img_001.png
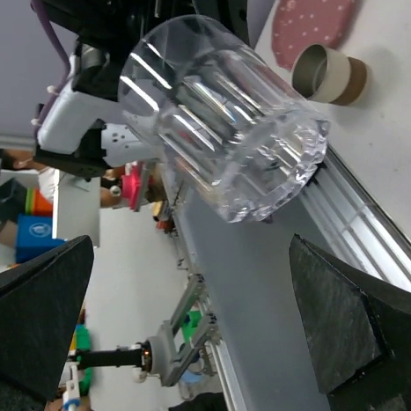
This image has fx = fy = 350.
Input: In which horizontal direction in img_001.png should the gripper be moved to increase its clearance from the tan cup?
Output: Left
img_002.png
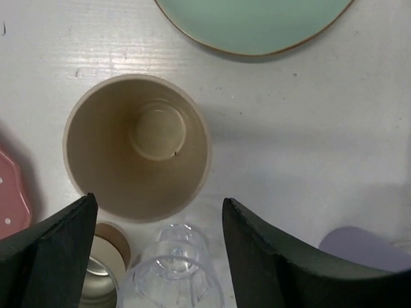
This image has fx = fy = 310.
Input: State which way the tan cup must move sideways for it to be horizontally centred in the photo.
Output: Right
